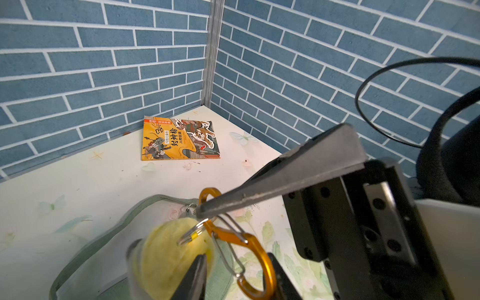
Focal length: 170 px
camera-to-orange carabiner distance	77 mm
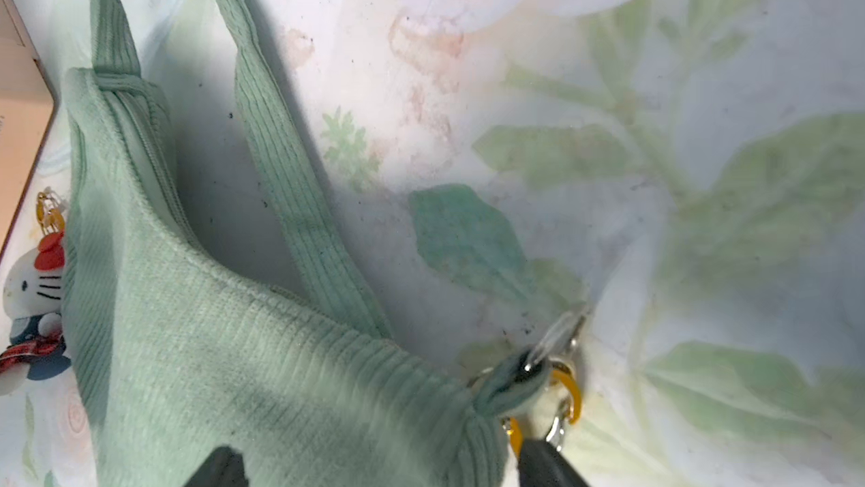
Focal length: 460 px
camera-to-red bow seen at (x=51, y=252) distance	282 mm
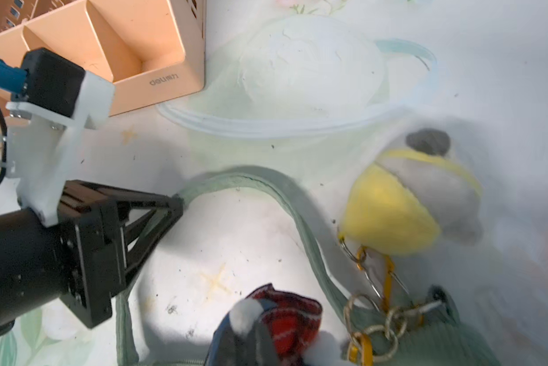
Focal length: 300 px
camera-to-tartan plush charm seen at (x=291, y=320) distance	92 mm
